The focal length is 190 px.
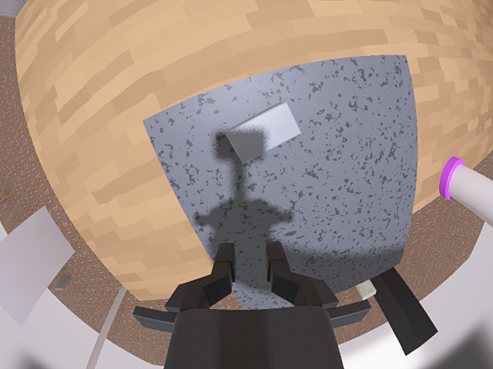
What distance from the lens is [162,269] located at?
282mm

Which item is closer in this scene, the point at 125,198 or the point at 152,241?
the point at 125,198

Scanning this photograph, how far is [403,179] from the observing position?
0.234 metres

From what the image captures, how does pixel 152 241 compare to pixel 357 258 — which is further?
pixel 357 258

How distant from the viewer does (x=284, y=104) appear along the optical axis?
0.164m

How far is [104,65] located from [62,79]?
0.293ft

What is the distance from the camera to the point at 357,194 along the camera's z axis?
239mm

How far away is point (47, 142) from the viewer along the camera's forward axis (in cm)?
18.5

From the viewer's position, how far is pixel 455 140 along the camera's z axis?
0.209m

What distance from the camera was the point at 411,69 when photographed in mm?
168

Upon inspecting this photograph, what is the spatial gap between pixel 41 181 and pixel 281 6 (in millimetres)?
2219

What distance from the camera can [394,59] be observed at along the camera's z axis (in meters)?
0.164

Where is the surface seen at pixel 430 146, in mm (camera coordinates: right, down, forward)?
(314, -64, 215)

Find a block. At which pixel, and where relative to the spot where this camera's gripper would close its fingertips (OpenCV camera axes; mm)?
[262, 132], offset (13, -92, 61)

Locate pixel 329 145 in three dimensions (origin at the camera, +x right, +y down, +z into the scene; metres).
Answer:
(0.098, -0.046, 0.211)

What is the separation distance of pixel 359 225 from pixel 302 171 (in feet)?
0.469

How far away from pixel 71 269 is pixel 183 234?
2.676m

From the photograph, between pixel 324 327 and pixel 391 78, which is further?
pixel 391 78
